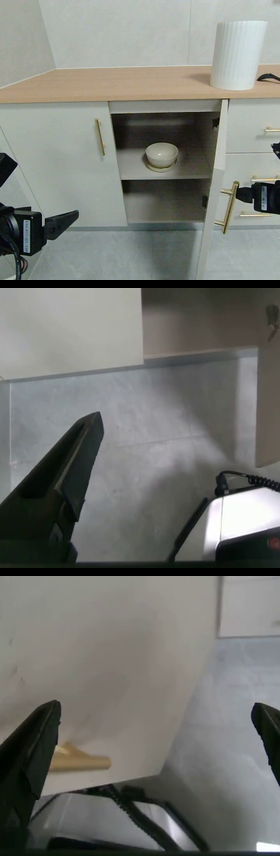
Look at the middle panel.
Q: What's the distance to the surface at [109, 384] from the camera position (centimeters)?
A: around 88.6 cm
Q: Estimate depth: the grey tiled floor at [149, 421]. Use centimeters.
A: around 84.2 cm
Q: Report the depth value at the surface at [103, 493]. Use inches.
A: around 30.6 in
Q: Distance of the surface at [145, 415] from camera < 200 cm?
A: yes
